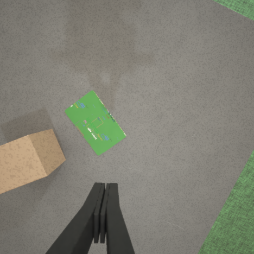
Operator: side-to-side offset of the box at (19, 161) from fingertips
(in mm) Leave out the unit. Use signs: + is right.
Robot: -106
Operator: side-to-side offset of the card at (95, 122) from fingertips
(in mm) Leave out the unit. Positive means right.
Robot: -29
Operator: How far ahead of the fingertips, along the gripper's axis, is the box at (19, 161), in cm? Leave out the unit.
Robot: 6.0
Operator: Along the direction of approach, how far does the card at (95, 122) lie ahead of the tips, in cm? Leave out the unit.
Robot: 11.3
